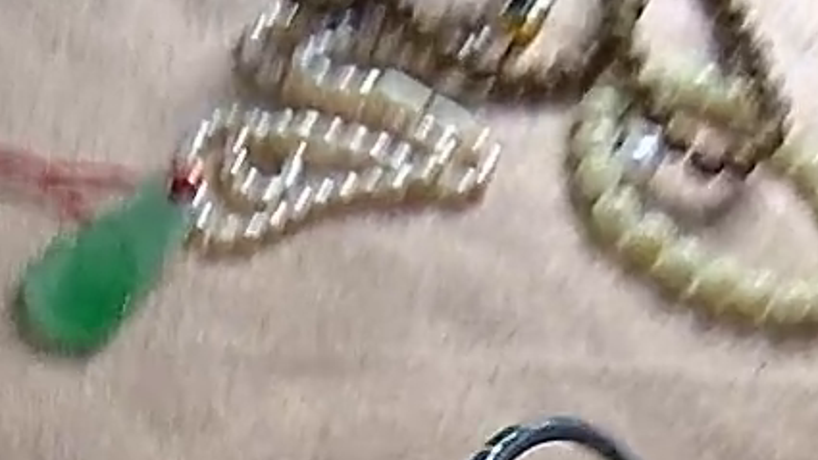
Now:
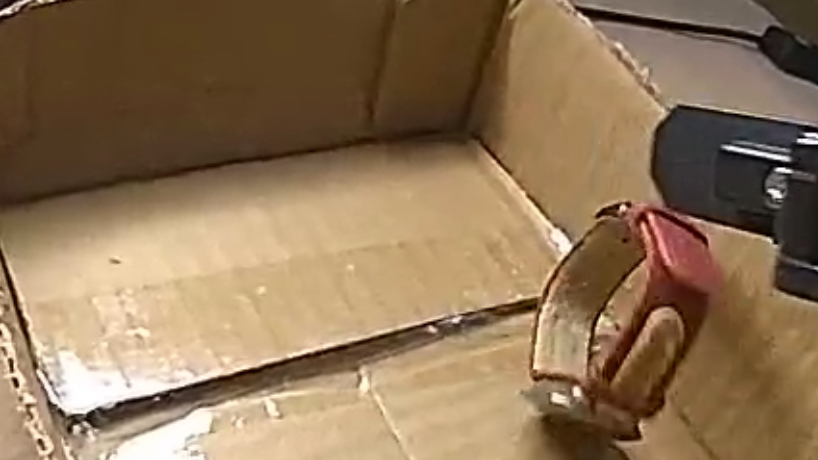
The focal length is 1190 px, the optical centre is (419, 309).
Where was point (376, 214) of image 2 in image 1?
out of view
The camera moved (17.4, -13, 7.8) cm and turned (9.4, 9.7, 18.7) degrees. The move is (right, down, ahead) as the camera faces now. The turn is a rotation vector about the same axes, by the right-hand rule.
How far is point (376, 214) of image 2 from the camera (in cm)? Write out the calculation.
Same point in image 1: out of view, so can't triangulate
Depth ≈ 34.0 cm
